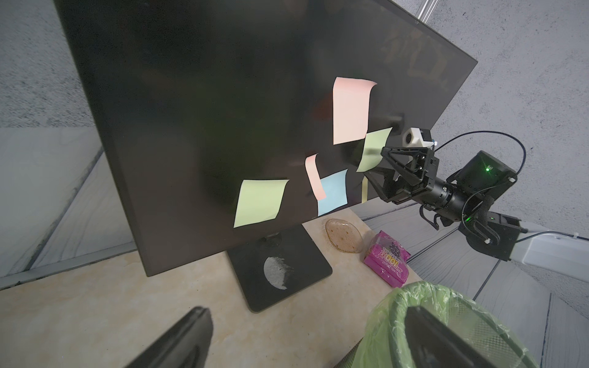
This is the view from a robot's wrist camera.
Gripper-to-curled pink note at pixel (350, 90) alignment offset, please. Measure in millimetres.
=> right: 69mm, up: 76mm
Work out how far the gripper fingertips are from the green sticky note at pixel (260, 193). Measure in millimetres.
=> 223mm
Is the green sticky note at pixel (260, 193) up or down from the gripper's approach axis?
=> down
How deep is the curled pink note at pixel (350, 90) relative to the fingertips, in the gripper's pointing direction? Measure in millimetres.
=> 239mm
